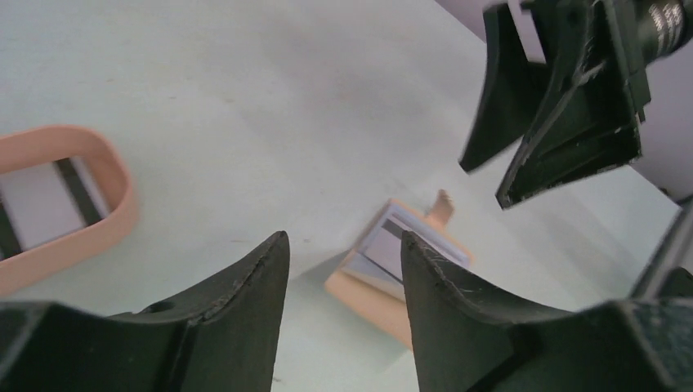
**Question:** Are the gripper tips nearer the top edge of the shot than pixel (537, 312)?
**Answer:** yes

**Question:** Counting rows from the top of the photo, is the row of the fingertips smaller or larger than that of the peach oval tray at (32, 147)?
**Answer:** larger

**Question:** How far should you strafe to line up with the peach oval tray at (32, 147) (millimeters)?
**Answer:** 240 millimeters to the left

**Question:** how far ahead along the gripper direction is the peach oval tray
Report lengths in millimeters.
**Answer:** roughly 119 millimeters

